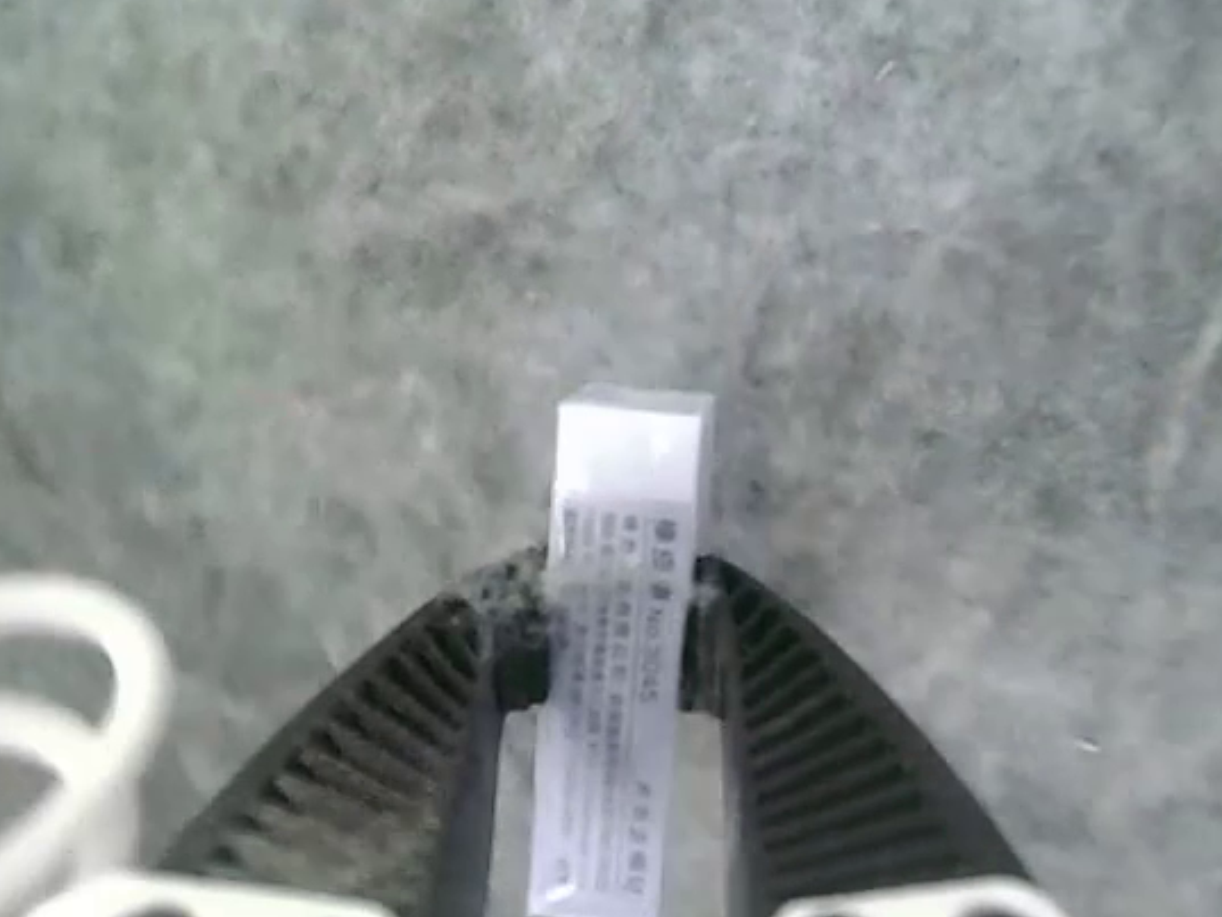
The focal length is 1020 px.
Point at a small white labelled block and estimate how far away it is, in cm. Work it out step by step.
Location: (629, 556)
Endpoints: (548, 650), (679, 664)
Size in pixels = sqrt((679 - 548)**2 + (664 - 650)**2) = 132 px
Real size ~ 1.6 cm
Depth = focal length * real size / size in pixels = 1020 * 1.6 / 132 = 12.4 cm
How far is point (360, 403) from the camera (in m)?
0.150
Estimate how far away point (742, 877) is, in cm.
8.6
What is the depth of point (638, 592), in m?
0.119
